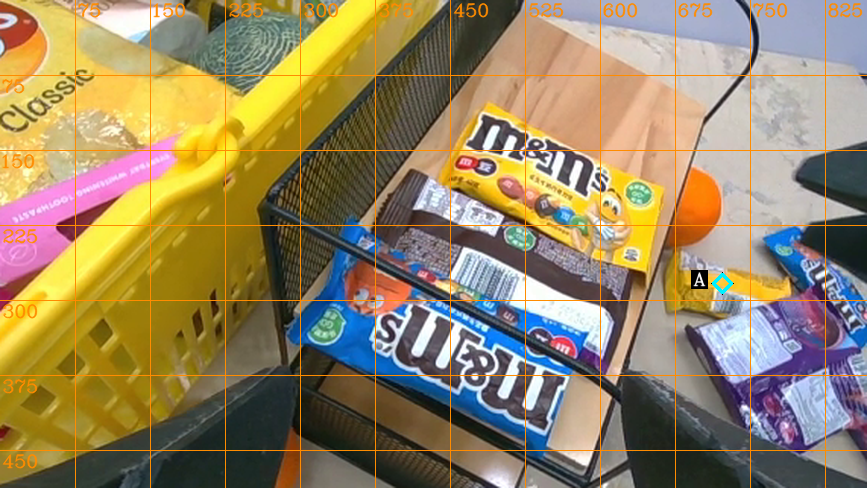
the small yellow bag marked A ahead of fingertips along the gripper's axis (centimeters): 27.8
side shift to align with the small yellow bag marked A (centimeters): 22.3 to the right
